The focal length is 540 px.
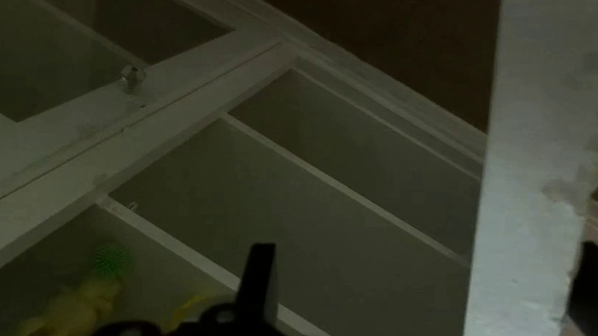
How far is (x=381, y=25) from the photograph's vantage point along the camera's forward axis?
3.660 ft

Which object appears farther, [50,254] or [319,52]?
[319,52]

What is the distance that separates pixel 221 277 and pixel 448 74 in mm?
723

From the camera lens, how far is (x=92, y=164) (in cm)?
61.1

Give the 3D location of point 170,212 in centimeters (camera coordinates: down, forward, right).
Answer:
(6.6, 80.5, -19.1)

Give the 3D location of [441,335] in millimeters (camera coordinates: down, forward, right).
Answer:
(265, 829, 225)

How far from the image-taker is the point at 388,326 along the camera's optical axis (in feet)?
2.809

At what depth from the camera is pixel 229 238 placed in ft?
2.987

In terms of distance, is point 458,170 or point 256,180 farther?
point 458,170

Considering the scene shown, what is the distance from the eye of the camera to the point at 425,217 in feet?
3.598

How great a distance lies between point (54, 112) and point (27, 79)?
0.121 metres

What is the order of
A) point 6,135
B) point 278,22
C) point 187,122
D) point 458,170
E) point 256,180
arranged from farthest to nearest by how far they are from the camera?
1. point 278,22
2. point 458,170
3. point 256,180
4. point 187,122
5. point 6,135

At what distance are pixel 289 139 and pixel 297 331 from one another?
609mm

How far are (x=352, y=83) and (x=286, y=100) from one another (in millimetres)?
138

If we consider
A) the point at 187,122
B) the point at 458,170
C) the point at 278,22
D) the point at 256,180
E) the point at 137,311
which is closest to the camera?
the point at 137,311

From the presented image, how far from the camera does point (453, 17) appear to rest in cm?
105.6

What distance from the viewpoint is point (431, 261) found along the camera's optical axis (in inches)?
31.81

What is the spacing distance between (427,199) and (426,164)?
74 mm

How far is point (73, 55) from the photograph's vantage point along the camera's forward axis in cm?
80.9

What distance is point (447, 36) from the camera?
3.528ft

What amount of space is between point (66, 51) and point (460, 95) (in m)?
0.744

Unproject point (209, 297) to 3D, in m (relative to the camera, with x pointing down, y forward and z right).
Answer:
(0.146, 0.600, -0.100)

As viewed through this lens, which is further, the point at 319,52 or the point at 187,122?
the point at 319,52
